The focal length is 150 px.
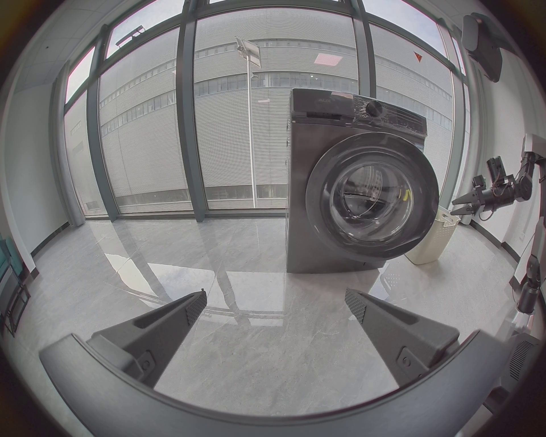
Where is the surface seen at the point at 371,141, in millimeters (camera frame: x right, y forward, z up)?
(358, 437, 276)

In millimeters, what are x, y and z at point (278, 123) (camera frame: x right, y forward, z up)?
(46, 1048, 742)

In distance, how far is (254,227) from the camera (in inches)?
48.15

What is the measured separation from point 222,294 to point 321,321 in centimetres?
47.3

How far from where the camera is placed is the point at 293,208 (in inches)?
22.74

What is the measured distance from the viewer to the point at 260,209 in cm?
140.2

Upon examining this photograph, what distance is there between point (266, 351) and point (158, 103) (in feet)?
6.146

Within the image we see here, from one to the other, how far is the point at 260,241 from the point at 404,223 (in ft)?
2.888

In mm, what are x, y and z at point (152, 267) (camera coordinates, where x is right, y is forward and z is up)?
(-792, 772, -332)

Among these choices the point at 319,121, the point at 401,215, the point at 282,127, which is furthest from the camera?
the point at 282,127

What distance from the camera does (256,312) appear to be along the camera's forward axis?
579 millimetres

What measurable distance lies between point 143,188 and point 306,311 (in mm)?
1887

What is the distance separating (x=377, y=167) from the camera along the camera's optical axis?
1.591 ft

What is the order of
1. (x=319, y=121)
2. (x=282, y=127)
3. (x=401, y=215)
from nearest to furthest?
1. (x=319, y=121)
2. (x=401, y=215)
3. (x=282, y=127)

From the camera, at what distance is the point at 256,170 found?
1240 mm

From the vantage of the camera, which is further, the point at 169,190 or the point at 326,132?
the point at 169,190

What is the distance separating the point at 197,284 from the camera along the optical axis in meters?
0.697

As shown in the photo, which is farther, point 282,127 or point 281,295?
point 282,127

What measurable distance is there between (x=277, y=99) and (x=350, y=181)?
92.6 centimetres

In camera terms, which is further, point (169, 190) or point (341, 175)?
point (169, 190)

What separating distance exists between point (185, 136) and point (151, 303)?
3.795 ft

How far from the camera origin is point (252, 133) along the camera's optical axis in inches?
42.91

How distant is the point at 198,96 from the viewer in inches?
36.73
